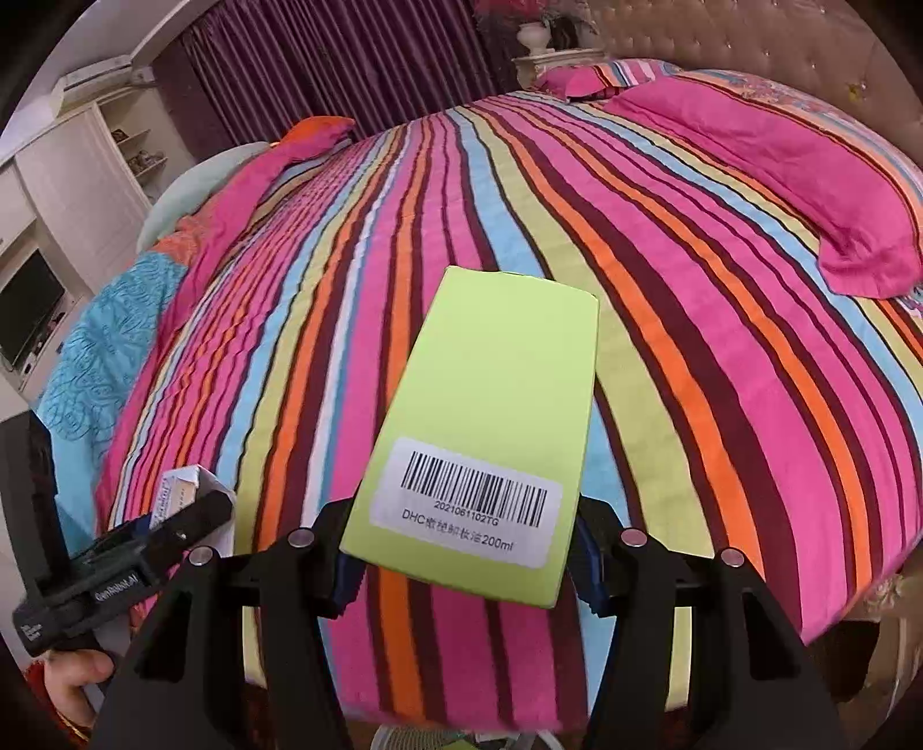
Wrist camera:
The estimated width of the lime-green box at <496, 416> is 4.6 centimeters.
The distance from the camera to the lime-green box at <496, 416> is 7.9 centimeters.
